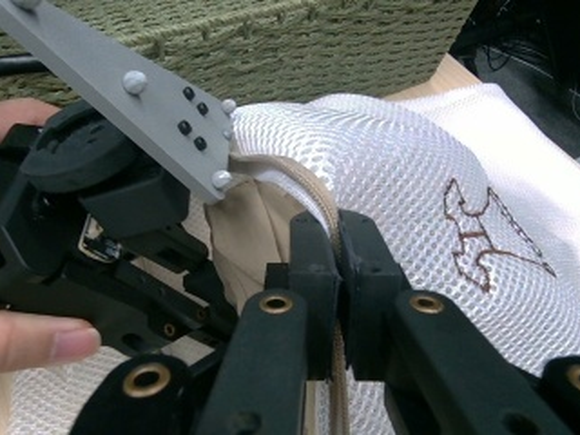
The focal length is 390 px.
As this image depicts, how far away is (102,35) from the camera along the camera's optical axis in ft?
0.350

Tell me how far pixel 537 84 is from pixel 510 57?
0.155 m

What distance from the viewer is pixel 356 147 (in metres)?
0.158

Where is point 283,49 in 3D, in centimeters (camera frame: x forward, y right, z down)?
(26.4, -0.4, -11.3)

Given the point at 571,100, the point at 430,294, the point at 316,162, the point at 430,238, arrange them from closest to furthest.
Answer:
the point at 430,294 < the point at 316,162 < the point at 430,238 < the point at 571,100

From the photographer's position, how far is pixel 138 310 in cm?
14.4

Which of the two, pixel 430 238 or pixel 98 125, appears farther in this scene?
pixel 430 238

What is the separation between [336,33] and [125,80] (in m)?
0.213

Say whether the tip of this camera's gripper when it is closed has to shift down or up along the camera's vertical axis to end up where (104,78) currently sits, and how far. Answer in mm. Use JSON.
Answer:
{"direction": "up", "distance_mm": 43}

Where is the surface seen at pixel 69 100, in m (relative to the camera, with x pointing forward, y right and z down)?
(0.210, -0.118, -0.063)

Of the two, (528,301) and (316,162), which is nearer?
(316,162)

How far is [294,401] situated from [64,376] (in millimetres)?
210

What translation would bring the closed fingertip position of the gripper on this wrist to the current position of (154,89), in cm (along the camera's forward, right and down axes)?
(0.5, -5.0, -4.6)

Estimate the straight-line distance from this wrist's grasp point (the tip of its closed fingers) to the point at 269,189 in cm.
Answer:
2.8

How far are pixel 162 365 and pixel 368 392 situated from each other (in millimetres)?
83

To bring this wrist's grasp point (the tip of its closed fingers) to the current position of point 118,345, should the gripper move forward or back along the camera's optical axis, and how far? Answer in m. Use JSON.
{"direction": "forward", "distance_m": 0.039}

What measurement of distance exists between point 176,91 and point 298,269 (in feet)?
0.261

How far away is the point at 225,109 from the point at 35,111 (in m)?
0.076

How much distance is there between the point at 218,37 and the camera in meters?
0.229

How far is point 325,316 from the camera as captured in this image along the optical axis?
0.081 meters

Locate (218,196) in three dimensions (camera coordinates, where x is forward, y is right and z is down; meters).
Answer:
(0.117, -0.021, -0.006)

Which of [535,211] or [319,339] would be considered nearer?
[319,339]

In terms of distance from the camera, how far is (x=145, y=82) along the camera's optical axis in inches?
4.29

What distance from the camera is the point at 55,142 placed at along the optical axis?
12.6 centimetres

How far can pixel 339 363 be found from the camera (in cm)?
8.9

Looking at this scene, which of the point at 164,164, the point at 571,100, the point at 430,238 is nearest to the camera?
the point at 164,164

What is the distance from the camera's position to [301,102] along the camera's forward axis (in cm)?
32.3
